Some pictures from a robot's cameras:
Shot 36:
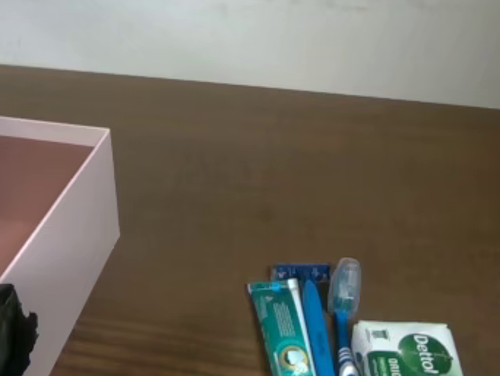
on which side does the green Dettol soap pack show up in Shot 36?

Right

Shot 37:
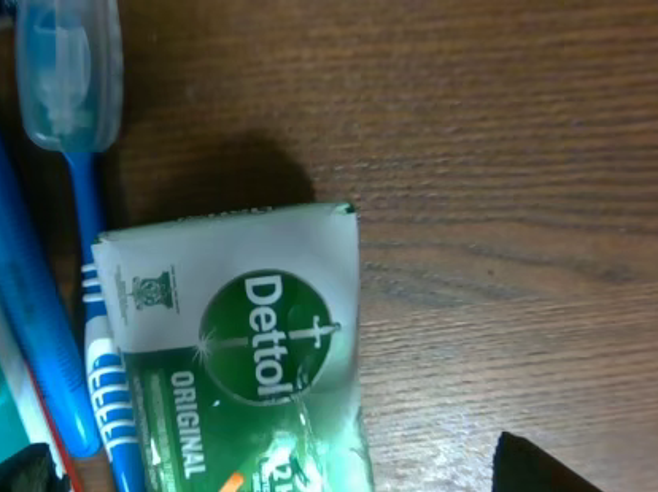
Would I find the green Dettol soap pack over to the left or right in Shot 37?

Left

